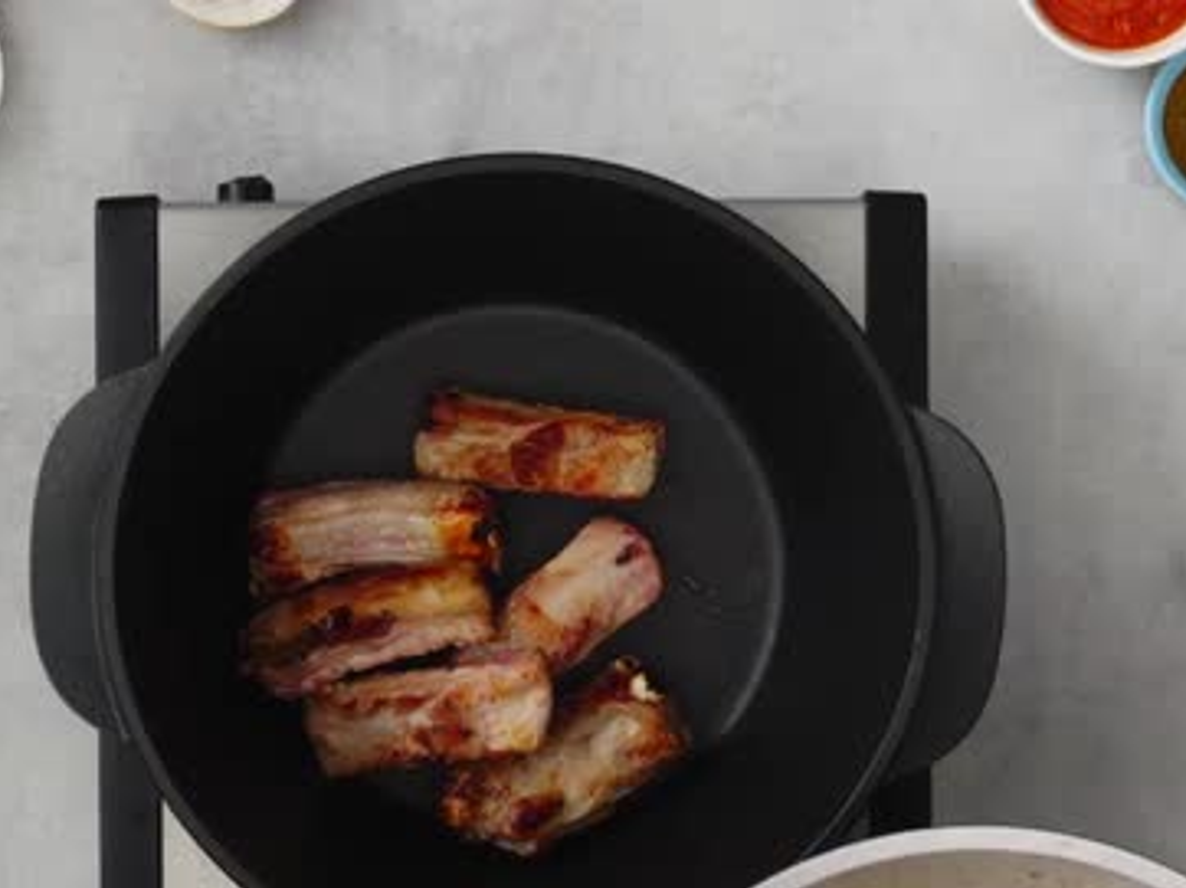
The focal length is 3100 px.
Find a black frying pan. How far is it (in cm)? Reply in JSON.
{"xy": [735, 525], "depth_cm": 120.3}
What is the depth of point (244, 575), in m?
1.186
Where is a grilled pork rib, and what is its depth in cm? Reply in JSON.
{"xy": [538, 447], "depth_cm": 117.7}
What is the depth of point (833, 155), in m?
1.239
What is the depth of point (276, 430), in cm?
119.9
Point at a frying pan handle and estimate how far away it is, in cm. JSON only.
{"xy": [80, 542], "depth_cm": 109.4}
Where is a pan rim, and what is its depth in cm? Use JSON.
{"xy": [460, 172], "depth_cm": 107.8}
